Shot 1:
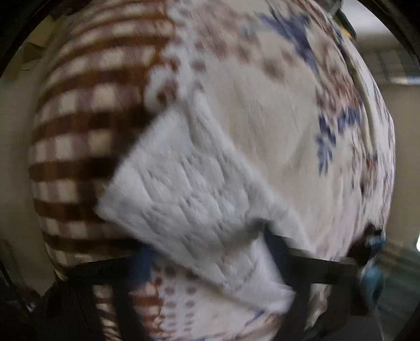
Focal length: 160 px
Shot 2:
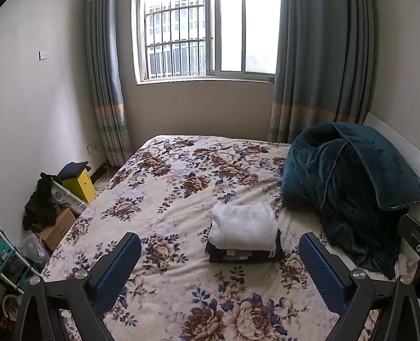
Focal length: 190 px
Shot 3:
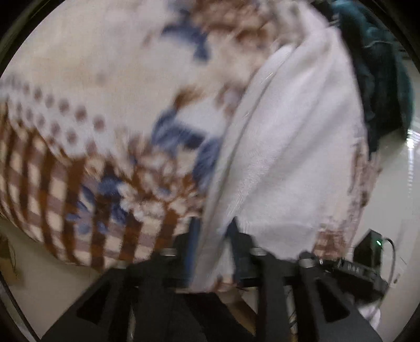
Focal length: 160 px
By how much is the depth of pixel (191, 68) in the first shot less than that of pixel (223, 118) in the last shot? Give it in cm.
7.5 cm.
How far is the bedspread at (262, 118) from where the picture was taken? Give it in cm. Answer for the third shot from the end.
10.1 cm.
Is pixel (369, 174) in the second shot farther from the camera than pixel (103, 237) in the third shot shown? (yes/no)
Yes.
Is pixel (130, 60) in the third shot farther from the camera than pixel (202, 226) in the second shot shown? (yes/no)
No.
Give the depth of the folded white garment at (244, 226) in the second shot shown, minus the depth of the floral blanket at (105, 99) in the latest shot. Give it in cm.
56.0 cm.
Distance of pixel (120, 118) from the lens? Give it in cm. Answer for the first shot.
7.0 cm.
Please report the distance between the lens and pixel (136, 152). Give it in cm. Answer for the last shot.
12.4 cm.
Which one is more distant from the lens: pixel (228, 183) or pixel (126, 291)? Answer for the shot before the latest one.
Pixel (228, 183).
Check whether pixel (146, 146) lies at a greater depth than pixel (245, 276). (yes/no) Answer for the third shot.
Yes.
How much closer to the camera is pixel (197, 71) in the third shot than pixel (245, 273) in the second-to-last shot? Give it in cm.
47.8 cm.
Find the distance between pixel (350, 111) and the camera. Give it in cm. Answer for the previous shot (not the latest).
128.1 cm.
